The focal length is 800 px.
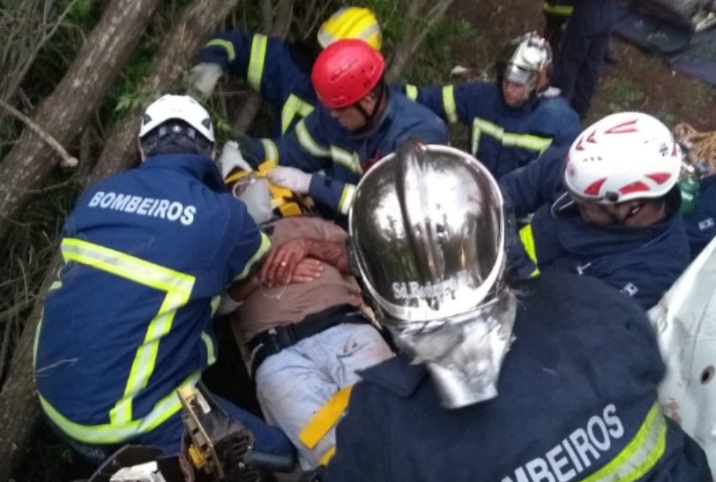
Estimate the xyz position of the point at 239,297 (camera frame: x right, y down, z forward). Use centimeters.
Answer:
(-49, 23, 327)

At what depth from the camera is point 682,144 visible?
208 inches

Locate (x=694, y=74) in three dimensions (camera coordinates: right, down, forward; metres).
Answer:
(2.70, -1.33, 6.40)

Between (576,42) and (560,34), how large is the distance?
52 cm

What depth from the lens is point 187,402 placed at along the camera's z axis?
246 centimetres

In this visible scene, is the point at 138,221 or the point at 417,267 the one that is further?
the point at 138,221

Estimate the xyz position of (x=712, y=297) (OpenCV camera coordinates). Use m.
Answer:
(1.09, 0.18, 2.45)

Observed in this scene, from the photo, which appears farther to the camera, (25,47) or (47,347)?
(25,47)

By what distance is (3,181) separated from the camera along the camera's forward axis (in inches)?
130

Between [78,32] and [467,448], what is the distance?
9.69 feet

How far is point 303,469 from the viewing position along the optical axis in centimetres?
282

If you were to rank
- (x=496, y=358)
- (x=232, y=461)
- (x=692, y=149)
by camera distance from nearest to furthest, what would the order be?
(x=496, y=358)
(x=232, y=461)
(x=692, y=149)

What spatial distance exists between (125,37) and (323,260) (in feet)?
4.24

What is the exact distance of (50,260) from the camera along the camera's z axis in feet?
11.8

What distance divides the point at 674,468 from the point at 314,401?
4.78 ft

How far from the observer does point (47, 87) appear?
3.94 m

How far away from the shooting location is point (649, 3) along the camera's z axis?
678 centimetres

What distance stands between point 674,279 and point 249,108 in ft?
8.18

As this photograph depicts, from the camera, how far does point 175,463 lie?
8.43 ft

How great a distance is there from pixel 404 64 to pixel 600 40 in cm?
137

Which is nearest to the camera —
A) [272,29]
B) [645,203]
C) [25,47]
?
[645,203]

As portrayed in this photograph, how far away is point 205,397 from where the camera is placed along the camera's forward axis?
2.64 meters

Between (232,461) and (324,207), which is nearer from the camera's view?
(232,461)
